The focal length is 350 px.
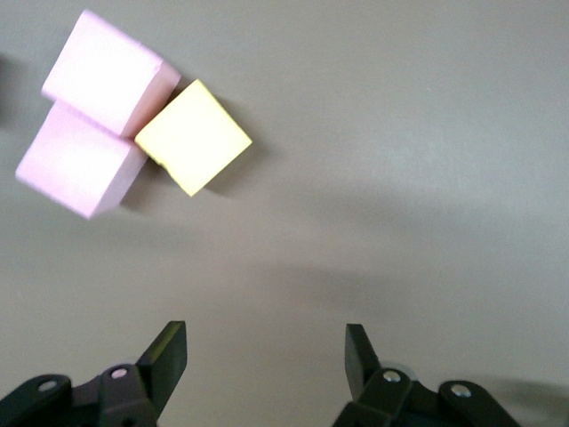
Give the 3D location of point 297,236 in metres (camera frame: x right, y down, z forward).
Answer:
(0.010, 0.018, 0.338)

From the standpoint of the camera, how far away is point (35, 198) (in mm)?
309

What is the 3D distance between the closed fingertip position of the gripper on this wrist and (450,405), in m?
0.089

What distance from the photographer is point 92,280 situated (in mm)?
328

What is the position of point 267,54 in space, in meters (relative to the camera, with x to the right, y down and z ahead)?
(-0.018, -0.143, 0.302)

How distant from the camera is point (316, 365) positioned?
367mm

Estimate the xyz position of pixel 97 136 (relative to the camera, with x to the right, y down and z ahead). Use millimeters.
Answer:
(-138, -59, 249)

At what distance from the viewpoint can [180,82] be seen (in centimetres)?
30.0

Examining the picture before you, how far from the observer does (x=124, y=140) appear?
0.833 ft

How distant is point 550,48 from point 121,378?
1.397 feet

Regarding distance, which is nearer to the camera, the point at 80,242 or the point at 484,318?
the point at 80,242

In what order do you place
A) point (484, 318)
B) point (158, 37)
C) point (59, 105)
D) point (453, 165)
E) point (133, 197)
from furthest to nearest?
point (484, 318) → point (453, 165) → point (133, 197) → point (158, 37) → point (59, 105)

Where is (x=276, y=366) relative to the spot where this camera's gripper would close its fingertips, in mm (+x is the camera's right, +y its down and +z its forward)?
(-2, 96, 199)

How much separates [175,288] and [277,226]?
0.117 meters

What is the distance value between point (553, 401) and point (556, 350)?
0.067m

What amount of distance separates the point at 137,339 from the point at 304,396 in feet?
0.612

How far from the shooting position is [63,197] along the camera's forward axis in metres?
0.255

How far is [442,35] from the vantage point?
1.024 ft

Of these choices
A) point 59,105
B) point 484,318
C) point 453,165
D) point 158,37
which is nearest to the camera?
point 59,105

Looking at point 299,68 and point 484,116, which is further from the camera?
point 484,116

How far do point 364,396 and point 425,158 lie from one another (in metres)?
0.282

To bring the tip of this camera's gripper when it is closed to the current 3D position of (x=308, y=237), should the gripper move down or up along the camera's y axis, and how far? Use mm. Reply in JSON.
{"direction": "up", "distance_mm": 42}

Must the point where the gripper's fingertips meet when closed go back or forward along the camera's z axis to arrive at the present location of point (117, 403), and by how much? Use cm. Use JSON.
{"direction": "back", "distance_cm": 7.4}

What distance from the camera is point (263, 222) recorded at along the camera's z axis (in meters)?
0.332

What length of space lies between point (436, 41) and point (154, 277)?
34.4 cm

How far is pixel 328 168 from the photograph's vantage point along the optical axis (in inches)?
12.88

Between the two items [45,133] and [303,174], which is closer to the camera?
[45,133]
